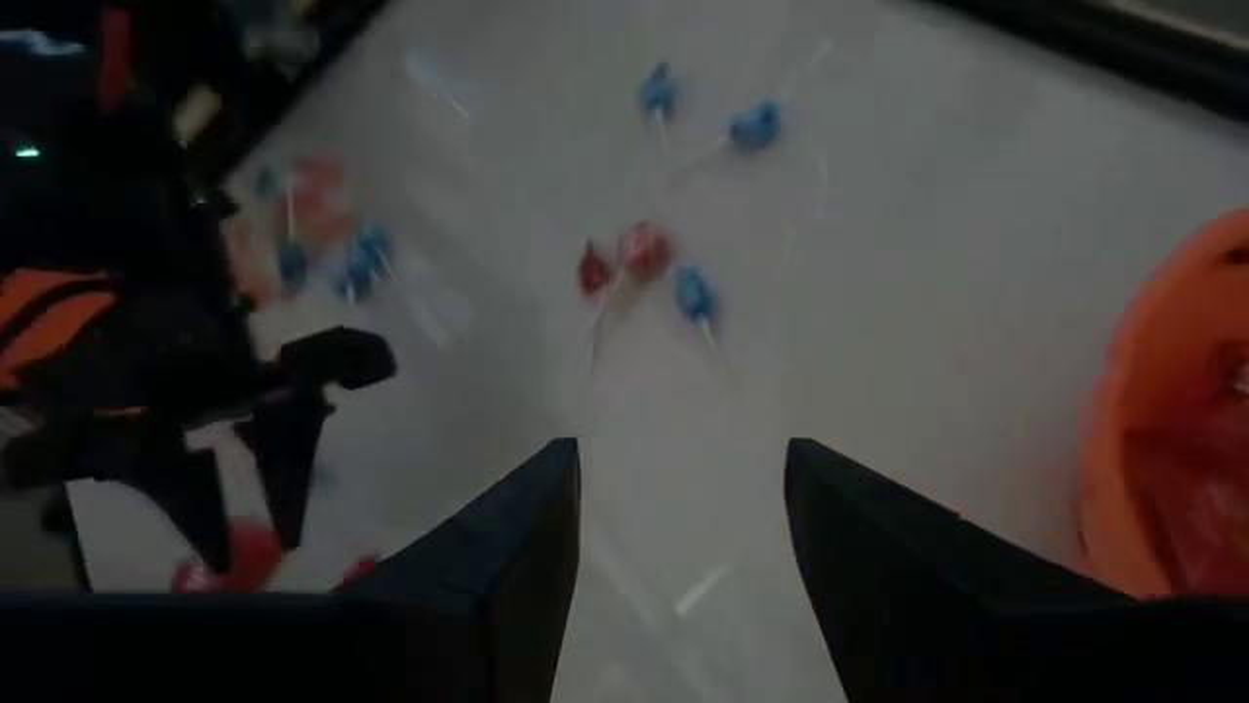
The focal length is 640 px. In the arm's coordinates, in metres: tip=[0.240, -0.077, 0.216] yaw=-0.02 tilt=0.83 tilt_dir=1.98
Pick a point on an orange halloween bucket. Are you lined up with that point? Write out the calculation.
Orange halloween bucket: at (1191, 430)
Going straight down, the gripper lands at: (846, 552)
Error right in the image ≈ 0.132 m
Error up in the image ≈ 0.037 m
Image right, in the arm's axes = (cos(yaw), sin(yaw)) = (cos(-0.02), sin(-0.02)) = (1.000, -0.020)
Image up, in the arm's axes = (-sin(yaw), cos(yaw)) = (0.020, 1.000)
Move = error right × image right + error up × image up = 0.132 × (1.000, -0.020) + 0.037 × (0.020, 1.000) = (0.133, 0.034) m
New position = tip + move = (0.240, -0.077) + (0.133, 0.034) = (0.373, -0.043) m
Distance to move = √(0.133² + 0.034²) = 0.137 m
Lined up (within 0.02 m)? 0.137 ≥ 0.02, so no
